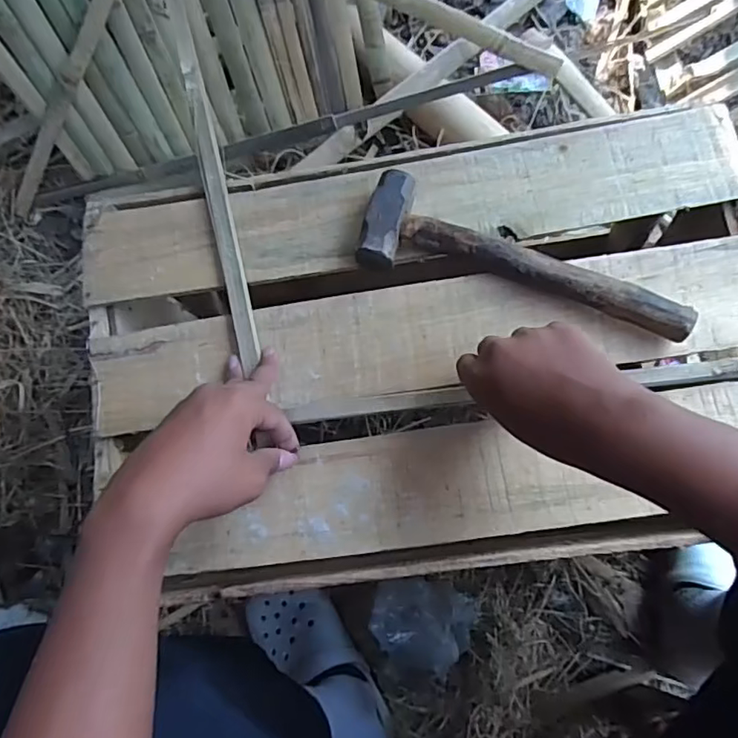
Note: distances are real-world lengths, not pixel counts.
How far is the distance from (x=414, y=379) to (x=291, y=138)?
0.480 m

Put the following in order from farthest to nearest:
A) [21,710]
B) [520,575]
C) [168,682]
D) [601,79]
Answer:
1. [601,79]
2. [520,575]
3. [168,682]
4. [21,710]

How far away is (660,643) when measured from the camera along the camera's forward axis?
0.708 meters

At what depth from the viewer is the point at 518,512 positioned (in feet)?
1.418

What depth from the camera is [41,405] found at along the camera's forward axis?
0.813m

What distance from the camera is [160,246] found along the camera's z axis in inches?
20.09

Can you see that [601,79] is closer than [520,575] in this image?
No

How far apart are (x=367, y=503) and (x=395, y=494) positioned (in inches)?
0.94

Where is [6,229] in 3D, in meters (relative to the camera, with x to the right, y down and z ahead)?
(-0.559, -0.216, 0.850)

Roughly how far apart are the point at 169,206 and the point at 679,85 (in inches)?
27.32

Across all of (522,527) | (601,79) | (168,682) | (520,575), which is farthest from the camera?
(601,79)

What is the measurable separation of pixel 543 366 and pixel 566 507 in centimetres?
15.1

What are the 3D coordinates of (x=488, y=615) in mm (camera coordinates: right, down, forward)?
(154, 320, 715)

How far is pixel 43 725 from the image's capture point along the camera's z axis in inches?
11.28

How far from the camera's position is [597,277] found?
1.418 ft

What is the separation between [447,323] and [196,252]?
0.238m

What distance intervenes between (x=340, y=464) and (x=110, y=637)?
8.12 inches

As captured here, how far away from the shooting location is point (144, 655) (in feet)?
1.048

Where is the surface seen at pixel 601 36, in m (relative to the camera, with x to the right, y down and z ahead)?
(0.363, -0.521, 0.864)

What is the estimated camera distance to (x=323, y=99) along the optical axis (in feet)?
2.567

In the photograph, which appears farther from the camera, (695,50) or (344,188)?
(695,50)

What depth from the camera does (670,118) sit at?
483mm

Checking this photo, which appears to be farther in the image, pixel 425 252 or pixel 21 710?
pixel 425 252
